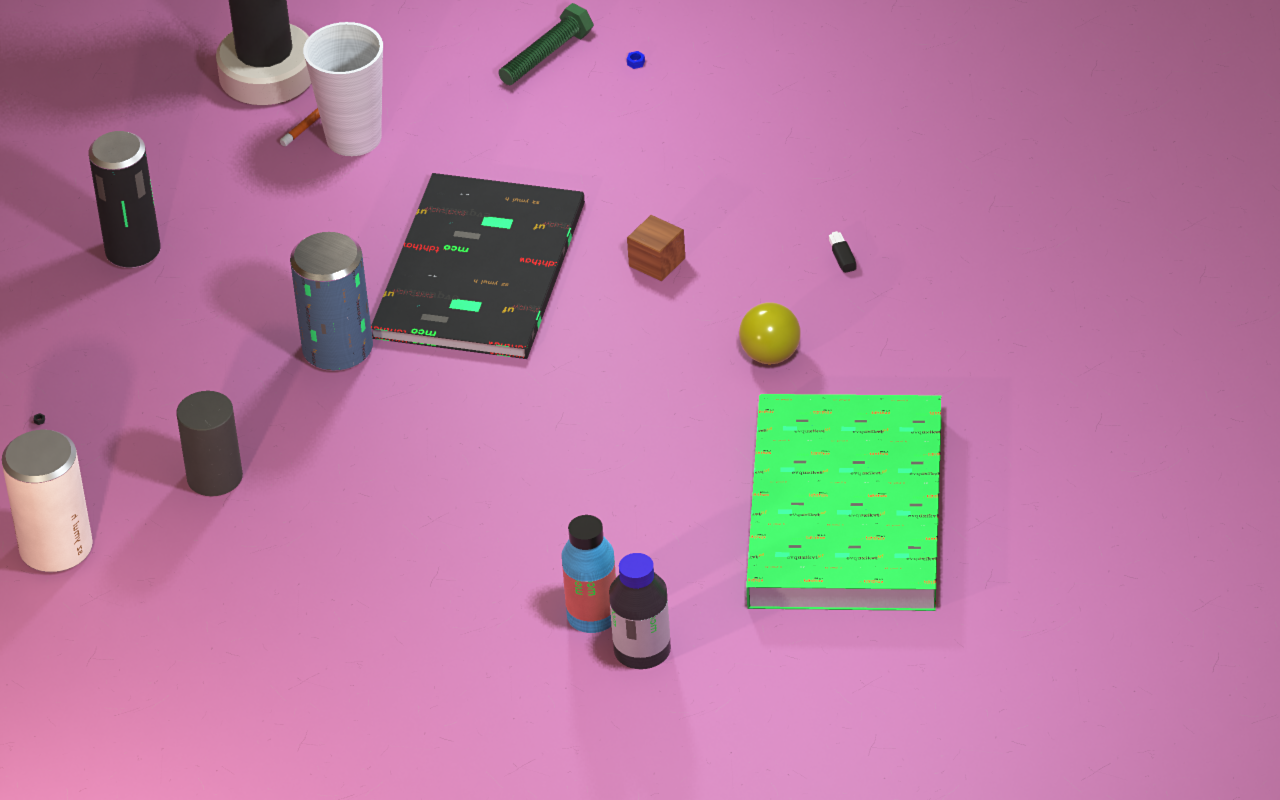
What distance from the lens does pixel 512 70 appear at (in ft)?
16.46

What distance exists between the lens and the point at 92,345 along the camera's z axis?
4800 millimetres

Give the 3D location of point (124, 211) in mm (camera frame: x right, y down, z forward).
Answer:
(-483, -177, 4817)

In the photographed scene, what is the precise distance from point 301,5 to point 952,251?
2.453ft

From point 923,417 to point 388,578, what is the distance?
505 millimetres

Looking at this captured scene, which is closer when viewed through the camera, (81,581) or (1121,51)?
(81,581)

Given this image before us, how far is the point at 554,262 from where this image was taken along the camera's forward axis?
15.842 ft

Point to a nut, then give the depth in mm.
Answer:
(635, 59), 5053 mm

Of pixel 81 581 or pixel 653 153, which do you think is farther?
pixel 653 153

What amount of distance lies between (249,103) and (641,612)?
0.86m

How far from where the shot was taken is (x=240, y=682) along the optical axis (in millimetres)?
4484

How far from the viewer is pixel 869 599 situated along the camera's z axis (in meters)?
4.50

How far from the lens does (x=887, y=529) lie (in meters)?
4.54

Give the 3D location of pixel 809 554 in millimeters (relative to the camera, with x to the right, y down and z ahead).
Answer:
(149, 136, 4520)

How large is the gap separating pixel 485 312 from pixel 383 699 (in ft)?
1.57

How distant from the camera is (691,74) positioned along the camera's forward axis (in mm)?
5033

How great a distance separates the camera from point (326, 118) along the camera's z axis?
4943 mm

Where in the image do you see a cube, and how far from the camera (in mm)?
(656, 247), 4800 mm
